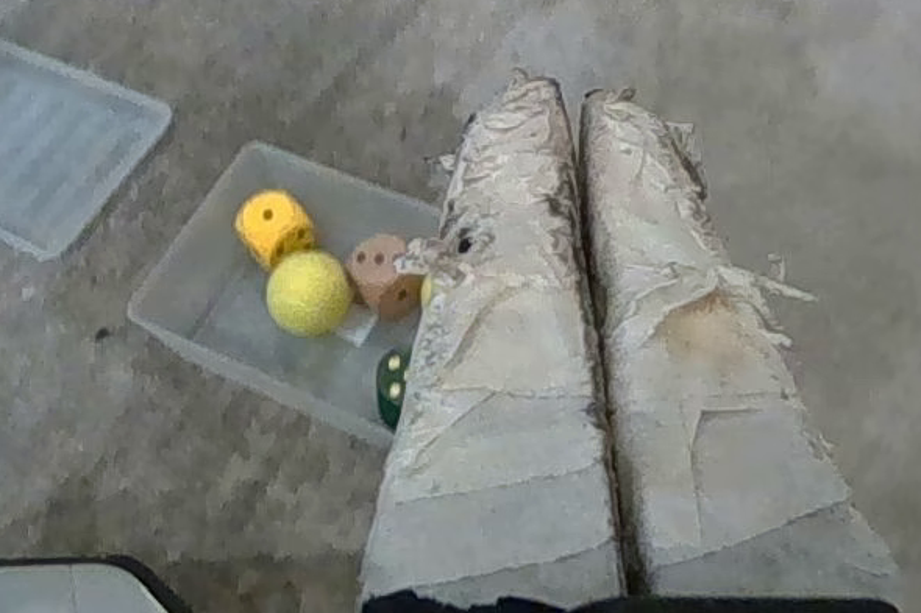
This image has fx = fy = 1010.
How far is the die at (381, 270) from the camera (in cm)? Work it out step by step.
True size ≈ 6.7 cm
Edges: (367, 239), (403, 315)
Apparent size = √((403 − 367)² + (315 − 239)²) = 84 px
Depth = focal length × true size / apparent size = 1010 × 6.7 / 84 = 80.6 cm
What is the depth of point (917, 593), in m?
0.654
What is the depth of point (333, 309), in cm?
77.6
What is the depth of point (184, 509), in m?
0.744
